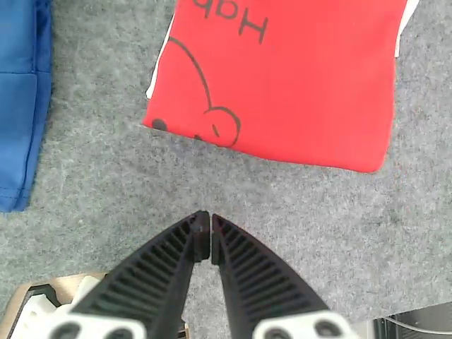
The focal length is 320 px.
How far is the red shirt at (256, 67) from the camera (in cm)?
19.0
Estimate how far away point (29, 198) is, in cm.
23.7
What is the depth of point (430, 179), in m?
0.316
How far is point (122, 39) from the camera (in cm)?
23.7
